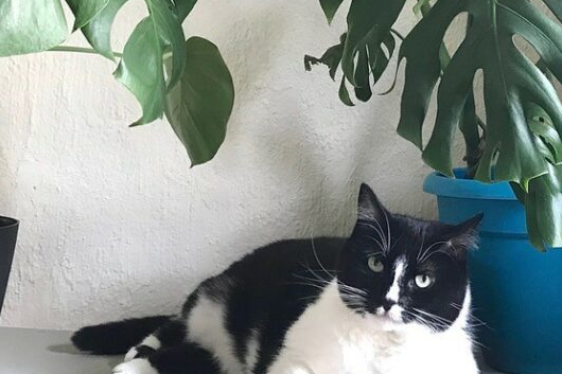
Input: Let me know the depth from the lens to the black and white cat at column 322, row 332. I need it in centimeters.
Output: 165.4 centimeters
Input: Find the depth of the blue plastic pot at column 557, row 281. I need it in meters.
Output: 1.711 meters
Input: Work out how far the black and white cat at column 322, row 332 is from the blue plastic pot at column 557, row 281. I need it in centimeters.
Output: 26.2 centimeters
